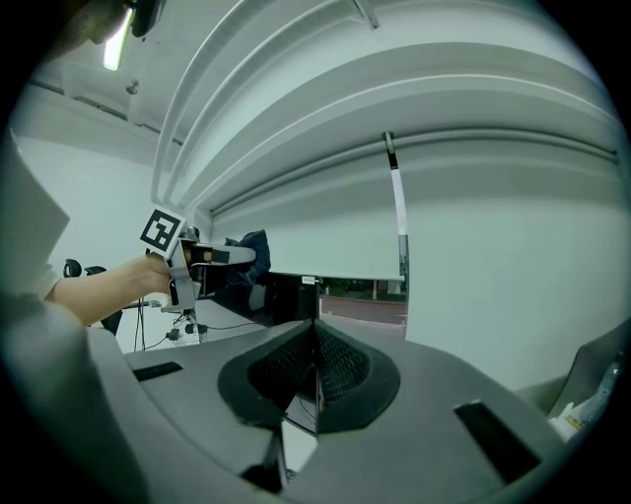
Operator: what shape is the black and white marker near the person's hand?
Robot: roughly square
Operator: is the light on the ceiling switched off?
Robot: no, the ceiling light is glowing.
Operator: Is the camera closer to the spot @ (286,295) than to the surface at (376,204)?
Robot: Yes.
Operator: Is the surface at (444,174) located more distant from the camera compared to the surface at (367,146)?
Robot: No.
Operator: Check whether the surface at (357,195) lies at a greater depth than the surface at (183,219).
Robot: Yes.
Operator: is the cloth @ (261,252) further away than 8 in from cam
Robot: Yes.
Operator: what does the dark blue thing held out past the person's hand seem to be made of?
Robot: it looks like it's made of fabric.
